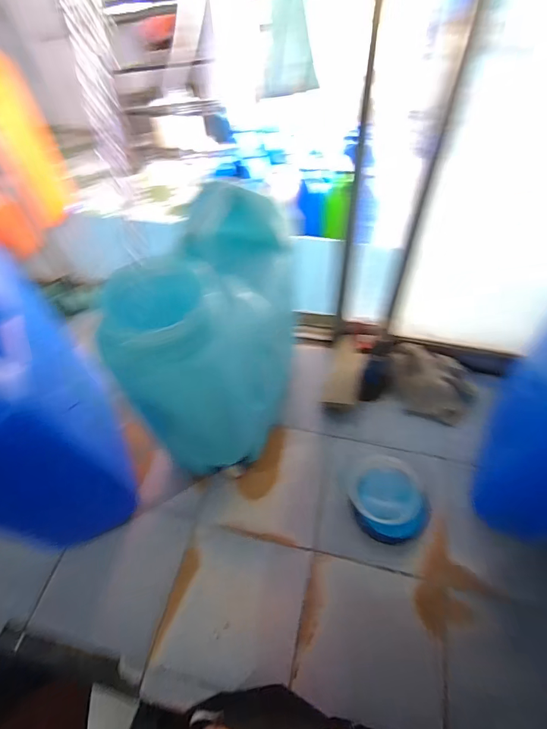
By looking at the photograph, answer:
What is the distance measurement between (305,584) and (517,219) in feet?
3.32

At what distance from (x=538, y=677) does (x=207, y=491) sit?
1.786 ft

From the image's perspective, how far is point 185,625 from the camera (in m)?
0.59

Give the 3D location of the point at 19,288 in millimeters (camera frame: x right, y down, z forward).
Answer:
(-333, -100, 508)

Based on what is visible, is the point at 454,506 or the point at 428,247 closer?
the point at 454,506

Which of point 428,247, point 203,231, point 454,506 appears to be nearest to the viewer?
point 203,231

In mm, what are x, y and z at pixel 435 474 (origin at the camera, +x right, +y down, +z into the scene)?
(286, 194, 682)

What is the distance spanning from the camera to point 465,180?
1.08 m

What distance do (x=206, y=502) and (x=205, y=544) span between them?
0.07 meters

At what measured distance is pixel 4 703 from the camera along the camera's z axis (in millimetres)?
1356

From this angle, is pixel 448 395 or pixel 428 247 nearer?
pixel 448 395

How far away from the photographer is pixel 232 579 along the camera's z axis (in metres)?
0.63

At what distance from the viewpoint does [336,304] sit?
0.79m

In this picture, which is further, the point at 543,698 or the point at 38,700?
the point at 38,700

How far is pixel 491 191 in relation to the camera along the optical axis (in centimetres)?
104.0

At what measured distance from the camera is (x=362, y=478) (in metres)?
0.68

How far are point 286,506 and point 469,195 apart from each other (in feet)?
3.26

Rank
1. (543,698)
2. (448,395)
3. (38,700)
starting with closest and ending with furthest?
(543,698) < (448,395) < (38,700)

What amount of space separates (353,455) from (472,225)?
2.742ft

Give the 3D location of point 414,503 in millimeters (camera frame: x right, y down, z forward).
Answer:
(229, 226, 629)

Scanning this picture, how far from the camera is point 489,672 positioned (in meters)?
0.54

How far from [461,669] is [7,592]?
2.340 feet

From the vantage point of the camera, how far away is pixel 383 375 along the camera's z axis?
2.540 feet
